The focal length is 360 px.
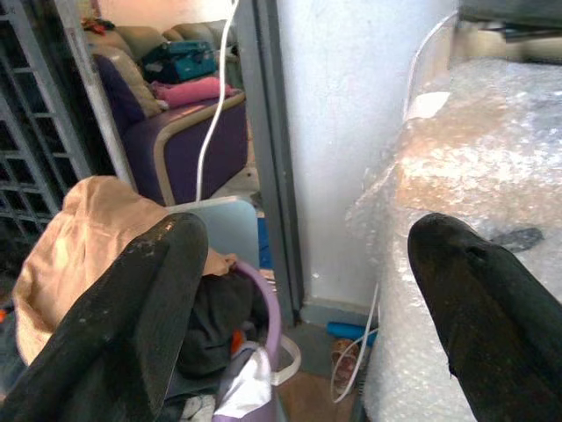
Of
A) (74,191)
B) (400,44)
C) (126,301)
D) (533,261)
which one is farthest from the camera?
(400,44)

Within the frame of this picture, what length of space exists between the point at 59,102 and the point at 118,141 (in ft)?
0.641

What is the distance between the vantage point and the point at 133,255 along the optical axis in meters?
0.072

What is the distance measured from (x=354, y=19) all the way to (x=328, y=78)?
0.121 metres

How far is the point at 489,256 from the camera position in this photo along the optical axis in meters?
0.072

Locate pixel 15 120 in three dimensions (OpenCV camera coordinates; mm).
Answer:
(-783, -259, 1039)

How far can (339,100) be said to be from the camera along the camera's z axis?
30.55 inches

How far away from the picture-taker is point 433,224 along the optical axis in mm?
93

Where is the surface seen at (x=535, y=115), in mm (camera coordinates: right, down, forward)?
(174, -65, 246)

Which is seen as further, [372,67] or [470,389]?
[372,67]

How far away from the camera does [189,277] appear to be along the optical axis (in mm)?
91

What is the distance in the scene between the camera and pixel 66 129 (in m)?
1.068

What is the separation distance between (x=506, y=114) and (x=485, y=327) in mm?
241

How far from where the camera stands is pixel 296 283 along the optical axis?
3.340 ft

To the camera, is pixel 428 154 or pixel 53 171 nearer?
pixel 428 154

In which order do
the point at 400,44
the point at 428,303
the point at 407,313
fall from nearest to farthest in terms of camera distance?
1. the point at 428,303
2. the point at 407,313
3. the point at 400,44

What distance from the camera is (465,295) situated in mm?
73

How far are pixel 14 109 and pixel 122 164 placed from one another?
323mm

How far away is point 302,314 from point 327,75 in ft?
2.195

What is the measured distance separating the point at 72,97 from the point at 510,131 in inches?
46.16

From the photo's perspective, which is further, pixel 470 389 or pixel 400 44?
pixel 400 44

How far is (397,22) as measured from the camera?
66.2 centimetres

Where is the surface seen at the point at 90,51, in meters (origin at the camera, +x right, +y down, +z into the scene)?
(-0.574, -0.468, 1.054)
